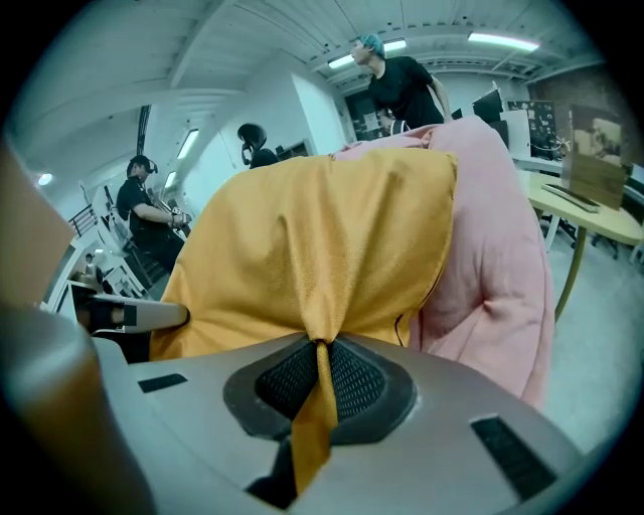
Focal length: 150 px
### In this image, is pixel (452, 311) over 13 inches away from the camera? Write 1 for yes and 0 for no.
0

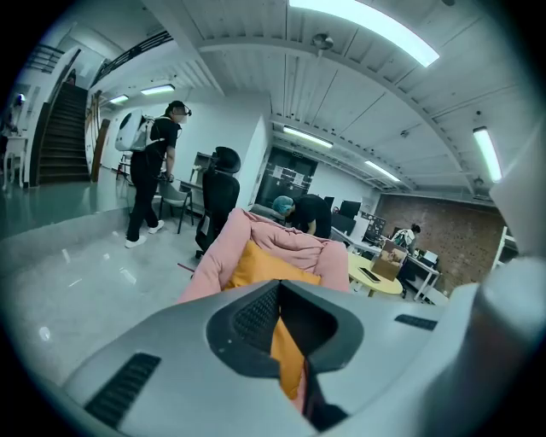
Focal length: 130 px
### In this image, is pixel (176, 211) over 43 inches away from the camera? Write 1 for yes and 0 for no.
1

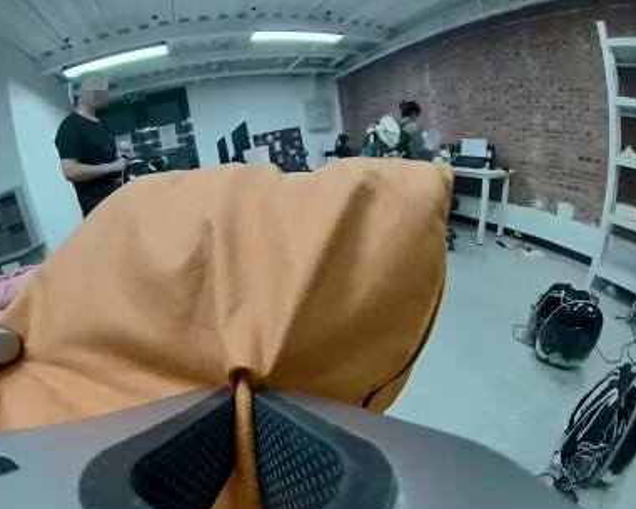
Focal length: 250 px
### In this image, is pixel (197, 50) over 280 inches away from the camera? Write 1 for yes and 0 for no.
0

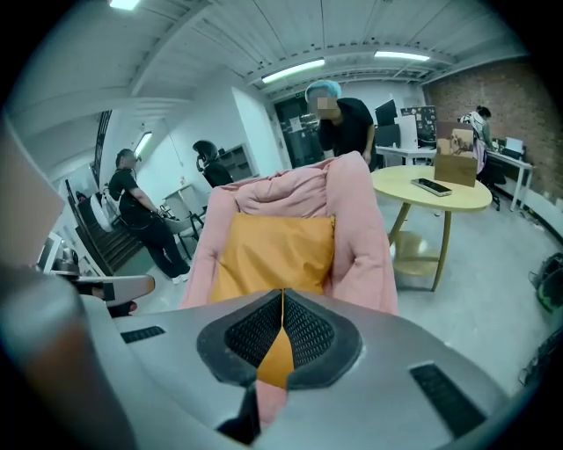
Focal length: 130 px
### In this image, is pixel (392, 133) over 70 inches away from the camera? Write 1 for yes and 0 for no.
0

